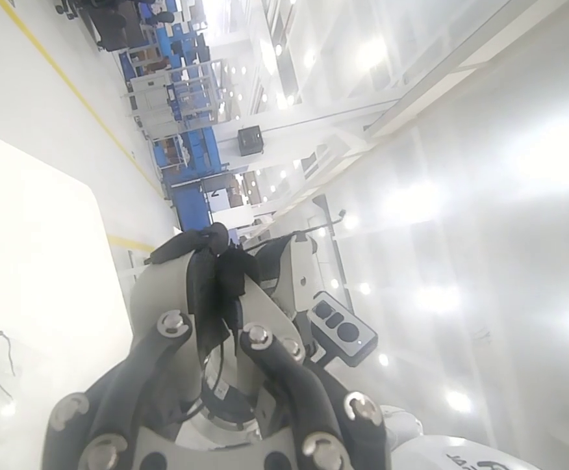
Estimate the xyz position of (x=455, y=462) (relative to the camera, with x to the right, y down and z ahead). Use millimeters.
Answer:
(204, 284, 387)

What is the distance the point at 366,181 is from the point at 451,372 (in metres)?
3.42

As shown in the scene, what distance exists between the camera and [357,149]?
574.4 centimetres

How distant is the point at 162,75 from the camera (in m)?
4.92

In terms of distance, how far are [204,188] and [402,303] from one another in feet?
13.97

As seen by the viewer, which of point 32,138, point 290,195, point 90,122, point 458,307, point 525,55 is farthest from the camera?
point 290,195

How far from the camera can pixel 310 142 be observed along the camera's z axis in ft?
19.51

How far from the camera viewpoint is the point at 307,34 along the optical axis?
19.453 ft

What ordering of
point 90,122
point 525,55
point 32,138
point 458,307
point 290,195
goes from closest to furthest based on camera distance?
point 32,138, point 90,122, point 525,55, point 458,307, point 290,195

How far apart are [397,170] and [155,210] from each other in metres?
4.04

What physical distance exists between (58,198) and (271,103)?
645.8 centimetres

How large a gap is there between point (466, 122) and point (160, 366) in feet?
16.74

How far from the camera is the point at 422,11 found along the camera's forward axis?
4444 millimetres

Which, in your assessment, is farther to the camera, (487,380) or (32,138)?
(487,380)

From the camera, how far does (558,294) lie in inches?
154.25

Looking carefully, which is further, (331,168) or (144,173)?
(331,168)

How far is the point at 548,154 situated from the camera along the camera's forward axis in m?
3.84

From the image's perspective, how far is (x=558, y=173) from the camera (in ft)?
12.46

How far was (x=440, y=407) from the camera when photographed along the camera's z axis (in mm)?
5199

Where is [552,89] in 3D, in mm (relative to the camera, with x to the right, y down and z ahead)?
(2604, -1427, 3756)

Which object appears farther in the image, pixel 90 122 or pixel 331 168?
pixel 331 168

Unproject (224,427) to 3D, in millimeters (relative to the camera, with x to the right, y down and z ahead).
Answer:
(-48, 154, 213)

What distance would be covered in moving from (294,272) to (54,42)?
342.4 cm
